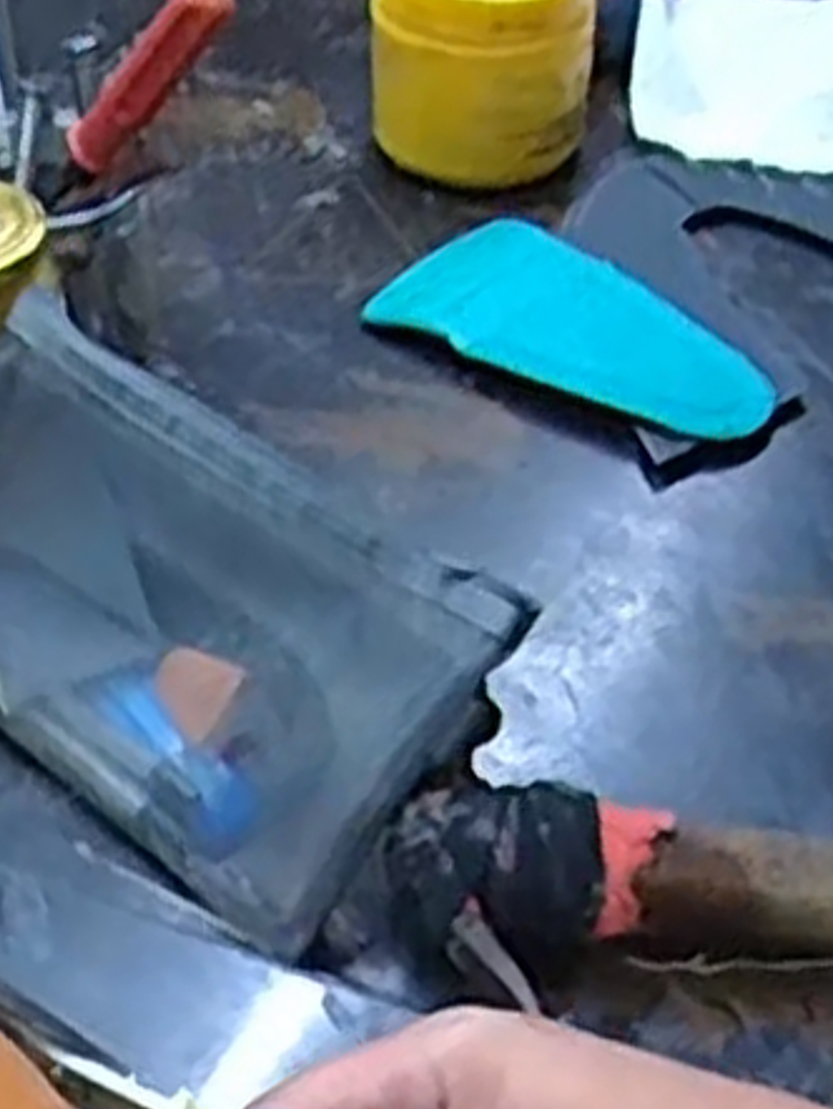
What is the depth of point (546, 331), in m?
0.705
